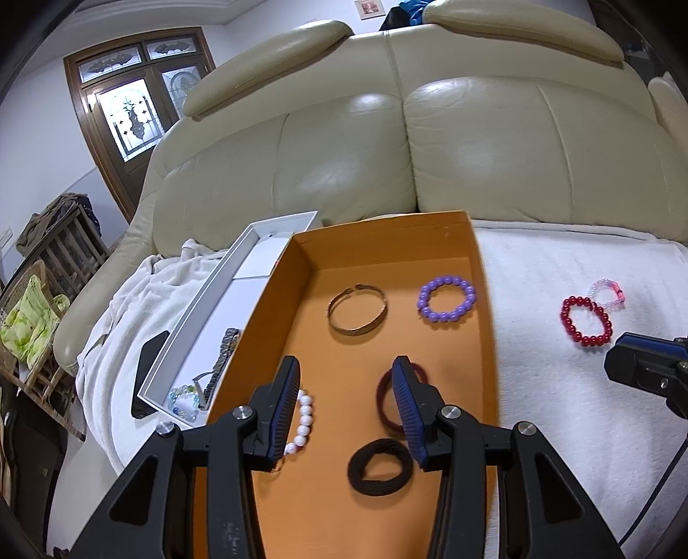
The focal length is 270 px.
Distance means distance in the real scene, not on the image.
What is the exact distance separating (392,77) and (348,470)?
628 mm

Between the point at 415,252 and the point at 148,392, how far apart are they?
360 mm

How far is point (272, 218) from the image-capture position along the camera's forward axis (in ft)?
1.474

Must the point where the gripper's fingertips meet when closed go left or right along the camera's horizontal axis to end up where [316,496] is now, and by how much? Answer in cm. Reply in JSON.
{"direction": "left", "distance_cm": 2.1}

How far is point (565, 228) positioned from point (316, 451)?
1.381ft

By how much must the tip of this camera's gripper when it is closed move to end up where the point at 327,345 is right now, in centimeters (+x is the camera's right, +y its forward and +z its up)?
(-1.6, 12.3, -1.3)

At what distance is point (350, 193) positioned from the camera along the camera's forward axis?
406 mm

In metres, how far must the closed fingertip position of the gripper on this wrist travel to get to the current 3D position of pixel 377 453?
0.093

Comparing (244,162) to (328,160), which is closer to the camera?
(328,160)

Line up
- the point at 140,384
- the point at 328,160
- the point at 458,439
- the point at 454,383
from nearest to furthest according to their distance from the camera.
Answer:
1. the point at 458,439
2. the point at 454,383
3. the point at 140,384
4. the point at 328,160

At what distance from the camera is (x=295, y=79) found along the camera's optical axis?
1.471ft

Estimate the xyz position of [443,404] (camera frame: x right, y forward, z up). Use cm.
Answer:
(3.5, 8.3, -3.8)

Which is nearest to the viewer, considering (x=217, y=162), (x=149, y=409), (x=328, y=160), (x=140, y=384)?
(x=149, y=409)

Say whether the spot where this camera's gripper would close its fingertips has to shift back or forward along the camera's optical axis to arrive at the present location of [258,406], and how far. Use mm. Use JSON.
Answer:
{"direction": "back", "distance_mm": 46}

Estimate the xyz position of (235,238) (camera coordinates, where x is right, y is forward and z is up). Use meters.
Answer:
(-0.217, 0.491, 0.115)

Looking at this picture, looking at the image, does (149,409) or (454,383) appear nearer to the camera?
(454,383)

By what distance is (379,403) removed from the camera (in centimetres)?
19.2

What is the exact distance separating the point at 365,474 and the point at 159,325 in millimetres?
406

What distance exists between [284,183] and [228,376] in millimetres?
355

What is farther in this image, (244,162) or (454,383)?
(244,162)

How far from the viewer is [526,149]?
0.887ft

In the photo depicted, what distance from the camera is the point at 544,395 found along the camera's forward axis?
15.3 cm

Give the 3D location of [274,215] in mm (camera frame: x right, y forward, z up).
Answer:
(-125, 446, 143)

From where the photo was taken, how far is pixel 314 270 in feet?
1.112

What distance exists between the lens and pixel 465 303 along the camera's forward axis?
227 millimetres

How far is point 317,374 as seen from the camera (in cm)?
23.5

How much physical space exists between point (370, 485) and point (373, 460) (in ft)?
0.076
